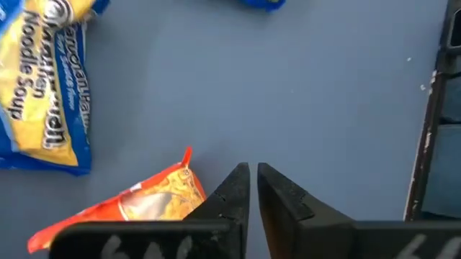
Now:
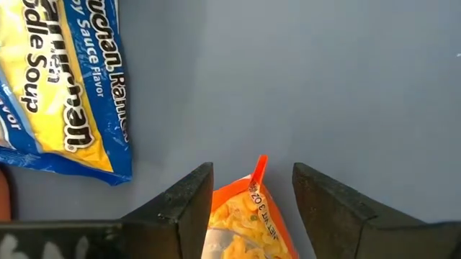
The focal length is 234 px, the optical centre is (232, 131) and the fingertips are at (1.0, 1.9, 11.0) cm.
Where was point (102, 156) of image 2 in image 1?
[71, 153]
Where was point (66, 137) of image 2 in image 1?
[45, 137]
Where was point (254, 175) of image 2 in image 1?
[184, 160]
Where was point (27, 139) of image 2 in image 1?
[3, 141]
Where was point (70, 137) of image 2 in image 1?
[49, 137]
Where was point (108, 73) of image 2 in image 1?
[79, 93]
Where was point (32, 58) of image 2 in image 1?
[21, 80]
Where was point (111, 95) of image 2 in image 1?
[79, 109]
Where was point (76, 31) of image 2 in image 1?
[59, 63]
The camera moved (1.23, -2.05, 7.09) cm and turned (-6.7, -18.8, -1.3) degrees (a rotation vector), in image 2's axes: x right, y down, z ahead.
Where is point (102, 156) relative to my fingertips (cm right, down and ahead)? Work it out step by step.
In image 1: (71, 153)
Lens distortion: small
Corrected for the turn = (71, 153) rotated by (6.7, 18.8, 1.3) degrees = (166, 122)
Disparity in x = 166 - 102 = 64 px
Pixels from centre = 166 - 232 = -66 px
Depth = (focal length × move right - pixels from centre × move ahead) / disparity = (234 × 1.23 - (-66) × 7.09) / 64 = (287.82 - (-467.94)) / 64 = 755.76 / 64 = 11.8 cm
Right of the camera = (x - centre x) × depth / focal length = (102 - 232) × 11.8 / 234 = -6.6 cm
Down from the camera = (y - centre y) × depth / focal length = (156 - 131) × 11.8 / 234 = 1.3 cm
Offset = (right, down, depth) - fingertips = (-6.6, 1.3, 11.8) - (1.0, 1.9, 11.0) = (-7.6, -0.6, 0.8) cm
Between the fingers? no
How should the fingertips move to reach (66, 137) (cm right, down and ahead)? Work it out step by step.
In image 1: (45, 137)
Lens distortion: small
Corrected for the turn = (45, 137) rotated by (6.7, 18.8, 1.3) degrees = (147, 108)
Disparity in x = 147 - 66 = 81 px
Pixels from centre = 147 - 232 = -85 px
Depth = (focal length × move right - pixels from centre × move ahead) / disparity = (234 × 1.23 - (-85) × 7.09) / 81 = (287.82 - (-602.65)) / 81 = 890.47 / 81 = 11.0 cm
Right of the camera = (x - centre x) × depth / focal length = (66 - 232) × 11.0 / 234 = -7.8 cm
Down from the camera = (y - centre y) × depth / focal length = (137 - 131) × 11.0 / 234 = 0.3 cm
Offset = (right, down, depth) - fingertips = (-7.8, 0.3, 11.0) - (1.0, 1.9, 11.0) = (-8.8, -1.6, 0.0) cm
Between the fingers? no
